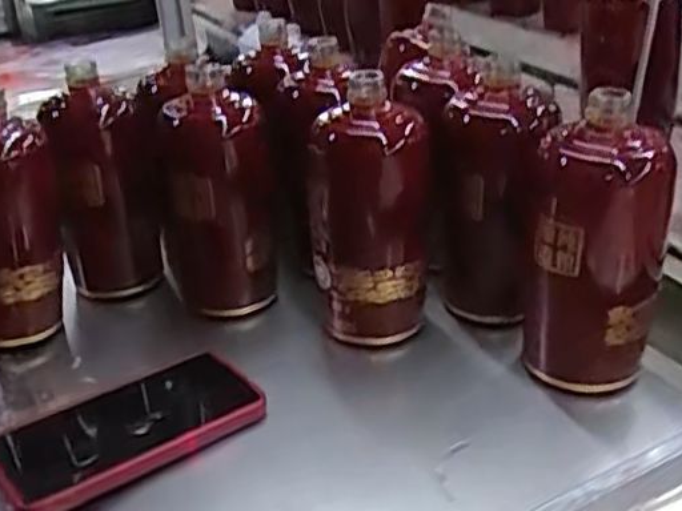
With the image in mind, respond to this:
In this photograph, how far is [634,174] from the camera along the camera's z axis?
530mm

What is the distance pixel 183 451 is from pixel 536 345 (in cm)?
24.9

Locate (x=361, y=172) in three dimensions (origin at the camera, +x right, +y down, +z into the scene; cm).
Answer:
(1.5, -5.9, 62.1)

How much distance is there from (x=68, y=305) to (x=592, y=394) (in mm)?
411

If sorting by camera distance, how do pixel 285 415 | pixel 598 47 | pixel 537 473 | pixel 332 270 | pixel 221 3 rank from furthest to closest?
1. pixel 221 3
2. pixel 598 47
3. pixel 332 270
4. pixel 285 415
5. pixel 537 473

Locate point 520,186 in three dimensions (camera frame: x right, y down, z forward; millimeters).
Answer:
(126, -48, 621)

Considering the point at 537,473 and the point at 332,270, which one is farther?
the point at 332,270

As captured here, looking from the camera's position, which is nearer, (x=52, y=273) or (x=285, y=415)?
(x=285, y=415)

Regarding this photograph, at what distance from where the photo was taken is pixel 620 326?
55.1 centimetres

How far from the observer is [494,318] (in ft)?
2.160

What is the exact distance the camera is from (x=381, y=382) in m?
0.606

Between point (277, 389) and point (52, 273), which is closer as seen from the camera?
point (277, 389)

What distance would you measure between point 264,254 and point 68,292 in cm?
17.2

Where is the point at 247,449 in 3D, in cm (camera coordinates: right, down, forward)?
(-5.9, 12.2, 54.3)

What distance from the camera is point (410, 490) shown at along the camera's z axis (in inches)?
19.84

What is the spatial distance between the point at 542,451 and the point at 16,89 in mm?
1085

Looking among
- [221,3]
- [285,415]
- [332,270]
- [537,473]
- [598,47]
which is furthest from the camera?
[221,3]

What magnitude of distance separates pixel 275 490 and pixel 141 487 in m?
0.082

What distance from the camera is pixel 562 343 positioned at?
0.589 metres

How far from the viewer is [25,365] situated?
2.154ft

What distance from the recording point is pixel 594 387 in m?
0.590

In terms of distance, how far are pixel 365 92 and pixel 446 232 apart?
0.448 ft

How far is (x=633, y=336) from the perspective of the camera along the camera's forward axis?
0.562 m
